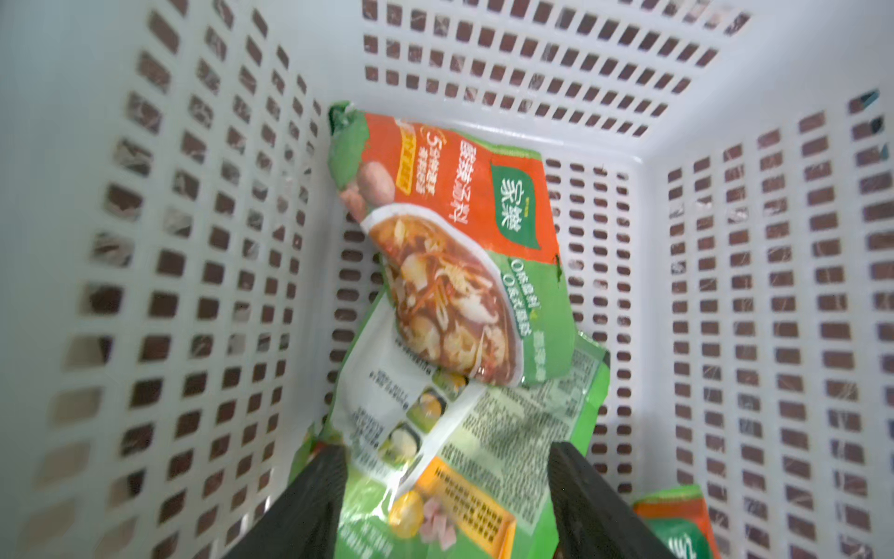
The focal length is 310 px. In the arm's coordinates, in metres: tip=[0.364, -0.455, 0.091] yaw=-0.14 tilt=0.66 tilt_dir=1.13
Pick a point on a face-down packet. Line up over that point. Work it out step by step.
Face-down packet: at (435, 435)
Where the gripper would land: (424, 418)
Error right in the image ≈ 0.006 m
Error up in the image ≈ -0.007 m
Image right, in the arm's axes = (cos(yaw), sin(yaw)) = (cos(-0.14), sin(-0.14)) = (0.990, -0.140)
Image up, in the arm's axes = (-sin(yaw), cos(yaw)) = (0.140, 0.990)
Move = error right * image right + error up * image up = 0.006 * (0.990, -0.140) + (-0.007) * (0.140, 0.990) = (0.005, -0.008) m
New position = tip + move = (0.364, -0.455) + (0.005, -0.008) = (0.369, -0.463) m
Length of the move = sqrt(0.005^2 + (-0.008)^2) = 0.009 m
Already lined up (within 0.02 m)? 0.009 < 0.02, so yes
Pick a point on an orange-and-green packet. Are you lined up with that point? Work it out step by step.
Orange-and-green packet: at (450, 252)
Where the gripper would land: (424, 418)
Error right in the image ≈ 0.011 m
Error up in the image ≈ 0.069 m
Image right, in the arm's axes = (cos(yaw), sin(yaw)) = (cos(-0.14), sin(-0.14)) = (0.990, -0.140)
Image up, in the arm's axes = (-sin(yaw), cos(yaw)) = (0.140, 0.990)
Move = error right * image right + error up * image up = 0.011 * (0.990, -0.140) + 0.069 * (0.140, 0.990) = (0.021, 0.067) m
New position = tip + move = (0.364, -0.455) + (0.021, 0.067) = (0.385, -0.388) m
Length of the move = sqrt(0.021^2 + 0.067^2) = 0.070 m
Lined up (within 0.02 m)? 0.070 >= 0.02, so no
